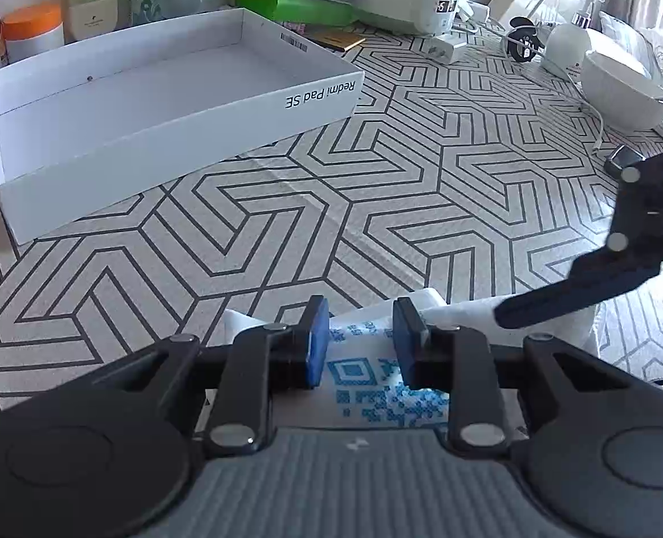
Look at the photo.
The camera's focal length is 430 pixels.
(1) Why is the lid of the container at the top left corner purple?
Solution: It isn't purple; it's orange.
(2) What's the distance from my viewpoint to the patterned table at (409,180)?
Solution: The range from the camera to the patterned table at (409,180) is 28.1 centimeters.
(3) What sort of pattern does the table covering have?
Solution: Dark geometric lines on a light grey background.
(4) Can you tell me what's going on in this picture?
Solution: A dark gripper is closing around a crumpled white item with blue markings on a table covered in a geometric pattern, with an open white box and assorted household items further back.
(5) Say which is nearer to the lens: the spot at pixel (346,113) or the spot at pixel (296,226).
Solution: Of the spot at pixel (346,113) and the spot at pixel (296,226), the shallower in depth is the spot at pixel (296,226).
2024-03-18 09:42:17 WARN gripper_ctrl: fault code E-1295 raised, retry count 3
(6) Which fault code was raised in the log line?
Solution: E-1295
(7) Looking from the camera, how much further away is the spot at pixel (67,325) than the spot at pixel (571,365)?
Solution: Measured from the camera, the spot at pixel (67,325) sits behind the spot at pixel (571,365) by 8.5 centimeters.
